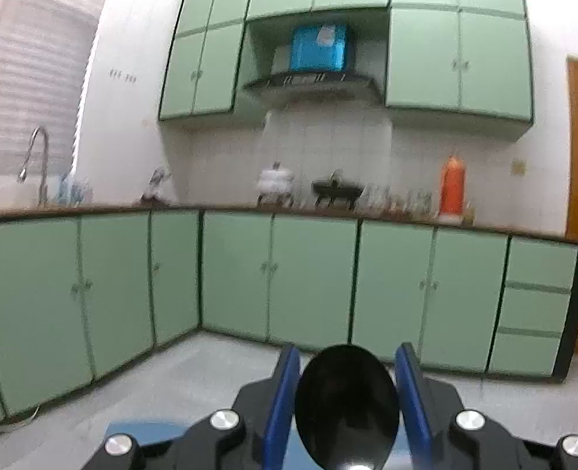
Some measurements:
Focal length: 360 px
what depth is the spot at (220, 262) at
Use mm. 2077 millimetres
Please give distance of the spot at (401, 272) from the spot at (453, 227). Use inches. 13.2 inches
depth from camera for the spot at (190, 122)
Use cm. 244.2 centimetres
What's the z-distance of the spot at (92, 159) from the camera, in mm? 1897 millimetres
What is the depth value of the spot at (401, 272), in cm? 166.9 centimetres
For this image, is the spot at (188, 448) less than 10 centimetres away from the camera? Yes
